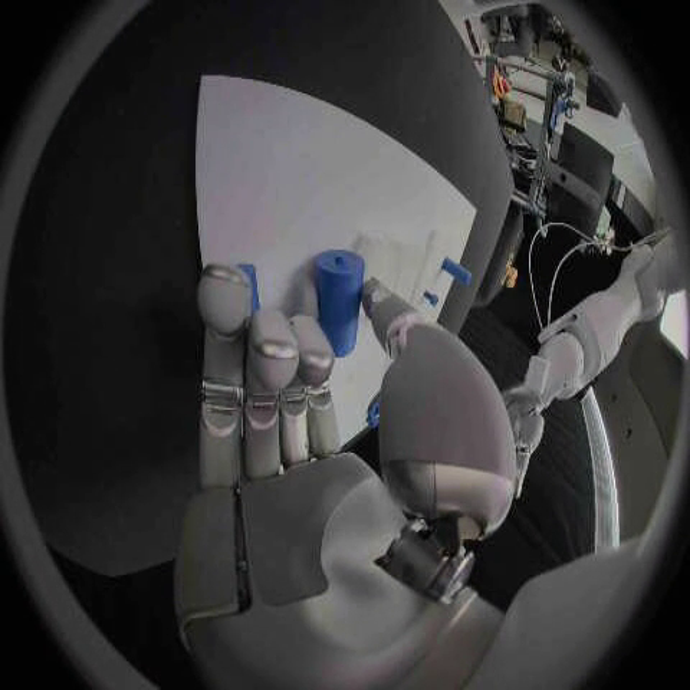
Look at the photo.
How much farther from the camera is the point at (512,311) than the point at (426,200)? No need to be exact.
188 cm

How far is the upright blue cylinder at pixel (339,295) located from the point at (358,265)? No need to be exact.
2 cm

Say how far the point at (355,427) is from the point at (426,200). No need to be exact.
31 cm

